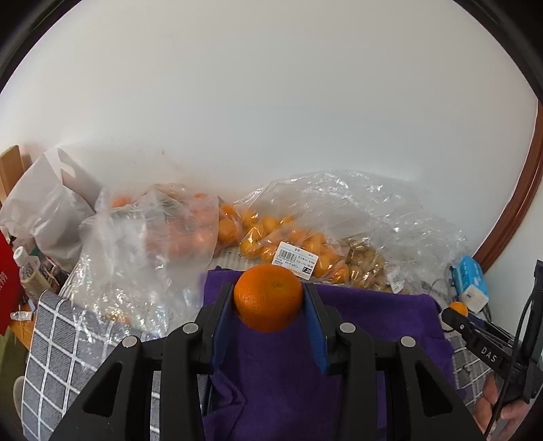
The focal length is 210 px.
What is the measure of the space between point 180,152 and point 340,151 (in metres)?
0.260

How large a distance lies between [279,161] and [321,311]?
0.270 m

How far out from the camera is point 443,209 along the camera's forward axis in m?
0.338

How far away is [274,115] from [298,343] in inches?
11.98

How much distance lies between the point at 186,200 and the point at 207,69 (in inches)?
7.98

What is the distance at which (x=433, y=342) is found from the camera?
0.214m

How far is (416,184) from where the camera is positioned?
0.313 m

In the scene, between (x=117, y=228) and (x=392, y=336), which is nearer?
(x=117, y=228)

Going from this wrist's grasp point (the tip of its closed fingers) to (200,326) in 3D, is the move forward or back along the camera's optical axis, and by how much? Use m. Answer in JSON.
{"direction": "back", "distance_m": 0.054}

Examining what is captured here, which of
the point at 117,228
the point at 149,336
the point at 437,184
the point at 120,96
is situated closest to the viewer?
the point at 149,336

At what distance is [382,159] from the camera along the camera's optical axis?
0.970 ft

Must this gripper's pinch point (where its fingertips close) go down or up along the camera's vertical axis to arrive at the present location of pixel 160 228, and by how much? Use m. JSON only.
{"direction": "up", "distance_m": 0.042}

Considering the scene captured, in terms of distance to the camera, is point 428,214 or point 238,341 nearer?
point 238,341

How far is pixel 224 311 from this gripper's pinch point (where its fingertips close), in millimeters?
46

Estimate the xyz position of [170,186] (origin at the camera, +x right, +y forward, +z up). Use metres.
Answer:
(-0.138, 0.268, 0.069)

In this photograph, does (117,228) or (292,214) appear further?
(292,214)

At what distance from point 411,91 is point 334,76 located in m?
0.135

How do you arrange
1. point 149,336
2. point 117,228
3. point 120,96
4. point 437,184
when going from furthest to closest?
1. point 437,184
2. point 120,96
3. point 117,228
4. point 149,336

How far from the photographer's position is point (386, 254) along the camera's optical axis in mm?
300

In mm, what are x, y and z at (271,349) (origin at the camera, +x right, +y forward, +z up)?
(3, 203, -124)

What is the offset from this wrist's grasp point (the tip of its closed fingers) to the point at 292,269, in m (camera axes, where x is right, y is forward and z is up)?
(0.033, 0.151, -0.011)

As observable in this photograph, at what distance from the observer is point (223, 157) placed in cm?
31.1

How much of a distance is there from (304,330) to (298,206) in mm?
169

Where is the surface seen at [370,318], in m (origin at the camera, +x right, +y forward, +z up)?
(0.143, 0.252, -0.117)

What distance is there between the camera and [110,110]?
24.6cm

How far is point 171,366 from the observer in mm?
54

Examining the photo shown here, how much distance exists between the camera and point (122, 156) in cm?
30.5
